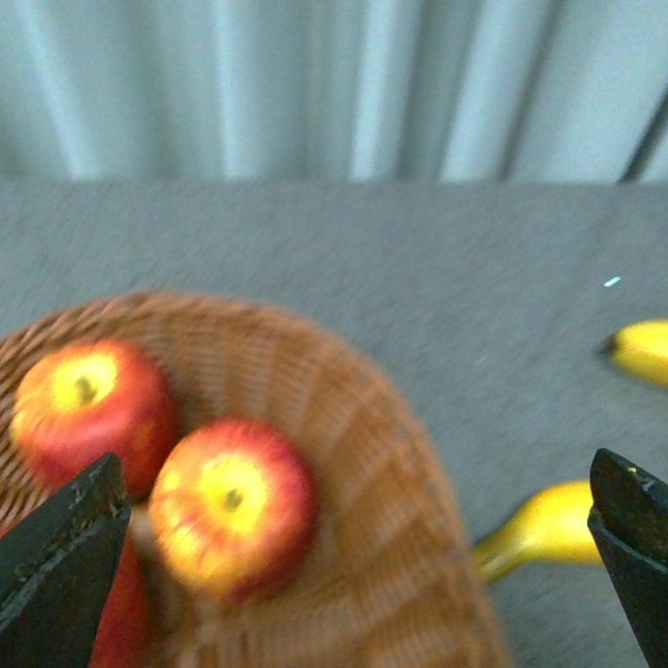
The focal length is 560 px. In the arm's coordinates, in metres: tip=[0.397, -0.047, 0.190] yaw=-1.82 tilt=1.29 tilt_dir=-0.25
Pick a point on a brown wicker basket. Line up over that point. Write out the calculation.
Brown wicker basket: pixel (388, 592)
Going straight down, the gripper lands: below the image
Error right in the image ≈ 0.032 m
Error up in the image ≈ 0.026 m
Image right, in the arm's axes = (cos(yaw), sin(yaw)) = (cos(-1.82), sin(-1.82)) = (-0.247, -0.969)
Image up, in the arm's axes = (-sin(yaw), cos(yaw)) = (0.969, -0.247)
Move = error right × image right + error up × image up = 0.032 × (-0.247, -0.969) + 0.026 × (0.969, -0.247) = (0.017, -0.037) m
New position = tip + move = (0.397, -0.047) + (0.017, -0.037) = (0.414, -0.084) m
Length of the move = √(0.017² + (-0.037)²) = 0.041 m
Lined up already (within 0.02 m)? 0.041 ≥ 0.02, so no
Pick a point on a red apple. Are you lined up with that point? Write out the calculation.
Red apple: pixel (234, 501)
Going straight down, the gripper lands: below the image
Error right in the image ≈ -0.029 m
Error up in the image ≈ 0.044 m
Image right, in the arm's axes = (cos(yaw), sin(yaw)) = (cos(-1.82), sin(-1.82)) = (-0.247, -0.969)
Image up, in the arm's axes = (-sin(yaw), cos(yaw)) = (0.969, -0.247)
Move = error right × image right + error up × image up = -0.029 × (-0.247, -0.969) + 0.044 × (0.969, -0.247) = (0.050, 0.017) m
New position = tip + move = (0.397, -0.047) + (0.050, 0.017) = (0.447, -0.030) m
Length of the move = √(0.050² + 0.017²) = 0.053 m
Lined up (within 0.02 m)? 0.053 ≥ 0.02, so no
